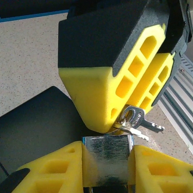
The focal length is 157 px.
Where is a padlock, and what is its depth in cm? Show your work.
Location: (107, 147)
Opposite edges: (107, 135), (109, 185)
Apparent size = sqrt((109 - 107)**2 + (185 - 135)**2) = 50 px
True size ~ 2.5 cm
Depth = focal length * true size / apparent size = 157 * 2.5 / 50 = 7.8 cm
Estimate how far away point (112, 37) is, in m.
0.065
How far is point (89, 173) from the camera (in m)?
0.081
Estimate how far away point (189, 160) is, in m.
0.287
